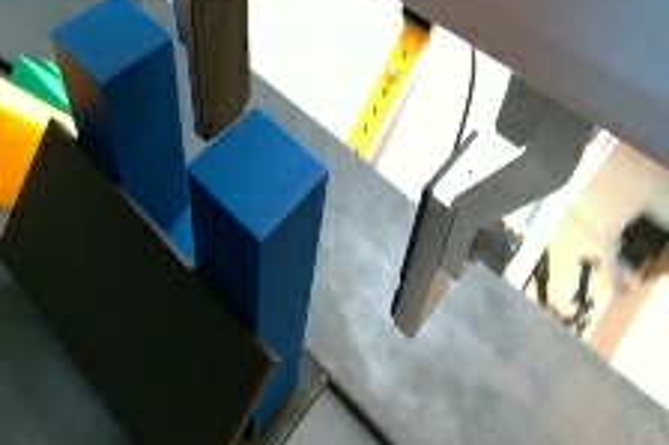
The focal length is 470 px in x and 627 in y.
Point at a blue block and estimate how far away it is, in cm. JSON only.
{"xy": [258, 195], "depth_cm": 13.0}
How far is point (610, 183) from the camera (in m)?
4.33
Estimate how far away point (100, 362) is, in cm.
16.7
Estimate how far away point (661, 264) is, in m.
4.12
